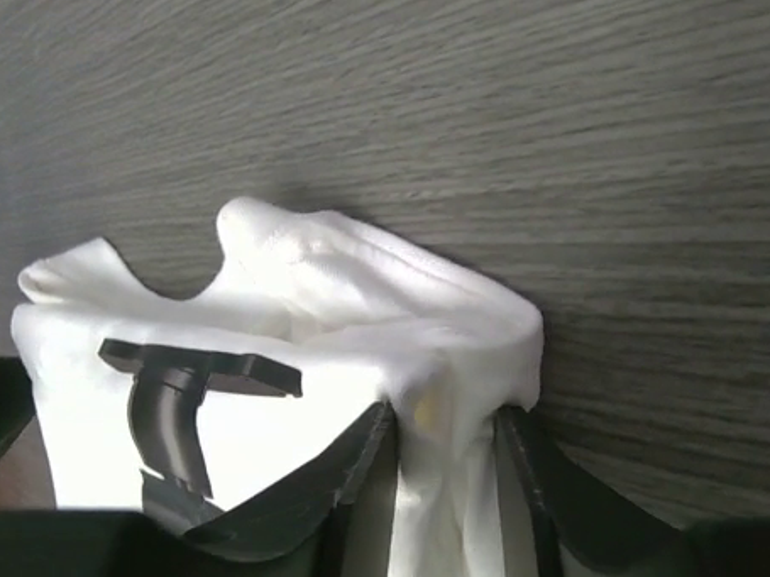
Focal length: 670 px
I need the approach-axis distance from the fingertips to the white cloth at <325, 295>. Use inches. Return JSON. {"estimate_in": 1.4}
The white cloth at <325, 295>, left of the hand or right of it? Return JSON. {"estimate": "left"}
